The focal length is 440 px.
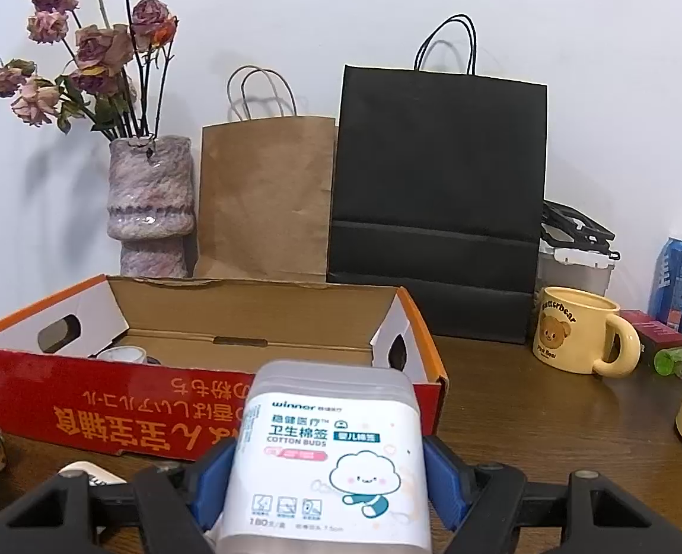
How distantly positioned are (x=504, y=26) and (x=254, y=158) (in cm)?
42.7

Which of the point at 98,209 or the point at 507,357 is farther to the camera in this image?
the point at 98,209

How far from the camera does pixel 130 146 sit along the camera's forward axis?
1.800ft

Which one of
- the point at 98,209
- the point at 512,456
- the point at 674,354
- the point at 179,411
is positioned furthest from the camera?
the point at 98,209

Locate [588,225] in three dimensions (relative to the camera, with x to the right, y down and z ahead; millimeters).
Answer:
(344, -82, 546)

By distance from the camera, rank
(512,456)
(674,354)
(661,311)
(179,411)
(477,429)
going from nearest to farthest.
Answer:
(179,411), (512,456), (477,429), (674,354), (661,311)

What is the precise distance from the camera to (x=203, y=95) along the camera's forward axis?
25.65 inches

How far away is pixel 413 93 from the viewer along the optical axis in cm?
50.6

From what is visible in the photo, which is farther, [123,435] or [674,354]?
[674,354]

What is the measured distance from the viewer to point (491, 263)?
513 mm

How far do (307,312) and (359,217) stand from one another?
5.85 inches

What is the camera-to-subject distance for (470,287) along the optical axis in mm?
522

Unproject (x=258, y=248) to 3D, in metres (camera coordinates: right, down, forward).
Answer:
(-0.114, -0.041, 0.603)

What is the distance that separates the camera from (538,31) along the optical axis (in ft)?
1.80

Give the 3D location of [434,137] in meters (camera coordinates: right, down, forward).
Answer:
(0.112, -0.171, 0.508)

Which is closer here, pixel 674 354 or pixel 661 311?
pixel 674 354

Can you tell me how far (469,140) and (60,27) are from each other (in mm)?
634

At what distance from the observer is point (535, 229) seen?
1.632ft

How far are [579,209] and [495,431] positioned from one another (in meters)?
0.43

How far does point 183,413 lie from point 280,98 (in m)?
0.54

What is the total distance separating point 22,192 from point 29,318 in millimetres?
635

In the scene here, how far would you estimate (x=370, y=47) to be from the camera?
597 mm

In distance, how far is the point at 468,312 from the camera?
52.6 centimetres
